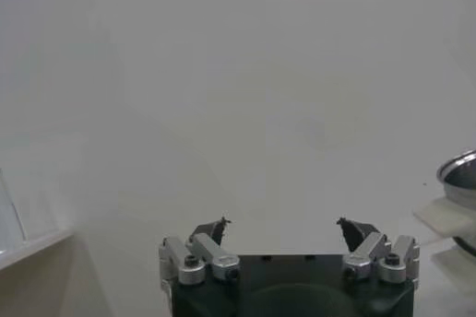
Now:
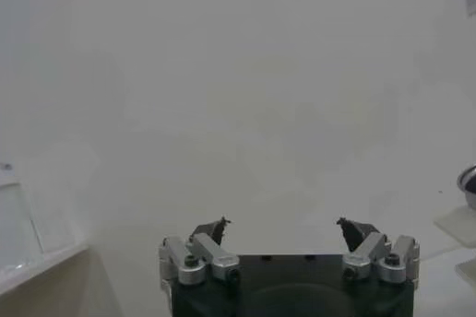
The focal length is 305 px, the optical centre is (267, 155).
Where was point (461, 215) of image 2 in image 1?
[439, 206]
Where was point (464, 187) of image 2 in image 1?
[443, 179]
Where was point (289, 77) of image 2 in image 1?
[277, 67]
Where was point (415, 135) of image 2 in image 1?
[401, 128]
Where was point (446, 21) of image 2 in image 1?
[436, 15]
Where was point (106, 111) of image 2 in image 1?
[91, 96]
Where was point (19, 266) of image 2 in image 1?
[0, 252]
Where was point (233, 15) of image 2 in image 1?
[223, 1]
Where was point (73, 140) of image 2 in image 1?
[57, 126]
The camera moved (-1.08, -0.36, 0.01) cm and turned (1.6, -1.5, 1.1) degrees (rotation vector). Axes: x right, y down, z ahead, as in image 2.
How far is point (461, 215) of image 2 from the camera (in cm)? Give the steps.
Match in image 1: (439, 206)
Lens distortion: small
With the camera's turn undone = (439, 206) rotated by (-1.6, 1.5, -1.1) degrees = (452, 212)
Disparity in x = 452 − 461 = -9 px, too small to triangulate
Estimated depth ≈ 31.7 cm
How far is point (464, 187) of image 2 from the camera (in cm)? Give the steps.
Match in image 1: (443, 179)
Lens distortion: small
With the camera's turn undone = (443, 179) rotated by (-1.6, 1.5, -1.1) degrees = (455, 185)
Disparity in x = 455 − 464 = -9 px, too small to triangulate
Estimated depth ≈ 34.8 cm
